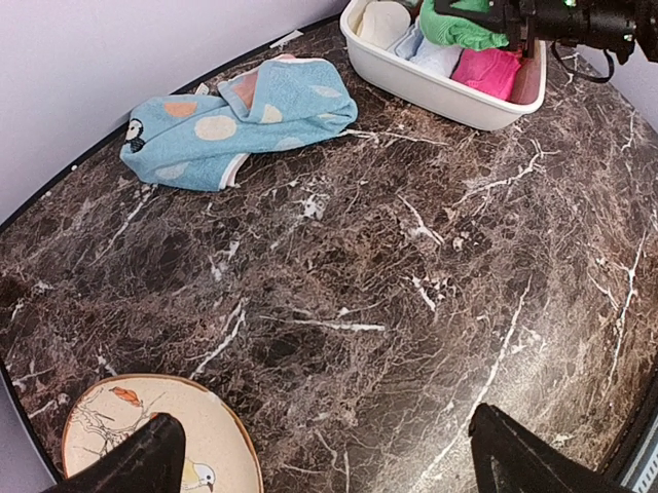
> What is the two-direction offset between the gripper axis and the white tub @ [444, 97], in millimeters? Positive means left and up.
-141, 98
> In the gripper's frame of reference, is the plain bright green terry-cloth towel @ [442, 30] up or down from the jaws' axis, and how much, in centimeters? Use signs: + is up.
16.8
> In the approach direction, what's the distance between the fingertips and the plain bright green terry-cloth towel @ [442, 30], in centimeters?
29.6
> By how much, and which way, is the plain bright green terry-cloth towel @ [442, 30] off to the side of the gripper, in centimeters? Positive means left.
-11.9
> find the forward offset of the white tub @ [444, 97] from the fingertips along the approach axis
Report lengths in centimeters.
34.8
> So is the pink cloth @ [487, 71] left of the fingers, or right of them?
right
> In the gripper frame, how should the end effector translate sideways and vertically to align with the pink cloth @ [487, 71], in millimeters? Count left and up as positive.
-205, 139
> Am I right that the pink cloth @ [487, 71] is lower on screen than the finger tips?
no
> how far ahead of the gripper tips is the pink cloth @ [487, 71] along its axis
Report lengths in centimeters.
36.6
